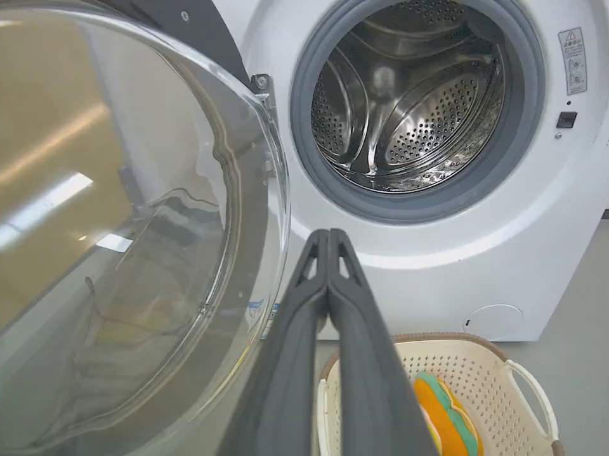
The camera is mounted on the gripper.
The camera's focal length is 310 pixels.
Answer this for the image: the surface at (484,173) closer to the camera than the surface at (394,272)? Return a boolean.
true
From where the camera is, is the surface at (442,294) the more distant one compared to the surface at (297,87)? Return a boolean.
true
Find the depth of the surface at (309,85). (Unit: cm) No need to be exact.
~40cm
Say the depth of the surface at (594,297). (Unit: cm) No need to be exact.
~69cm
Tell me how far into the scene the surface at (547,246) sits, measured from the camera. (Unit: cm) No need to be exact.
~46cm
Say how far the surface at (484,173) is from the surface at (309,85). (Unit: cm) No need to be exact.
~29cm
